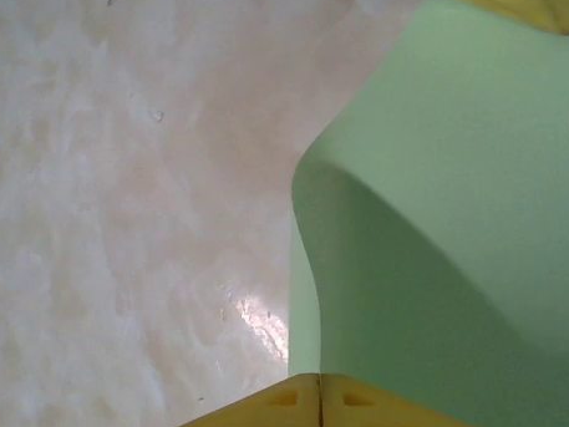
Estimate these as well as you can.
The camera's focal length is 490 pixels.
depth check: the surface at 511,61 vs the surface at 163,192, which is farther
=> The surface at 163,192.
Does the surface at 430,245 lie beyond 300 millimetres of the camera?
=> No.
Between the surface at 448,281 and the surface at 69,112, which is nearer the lens?
=> The surface at 448,281.
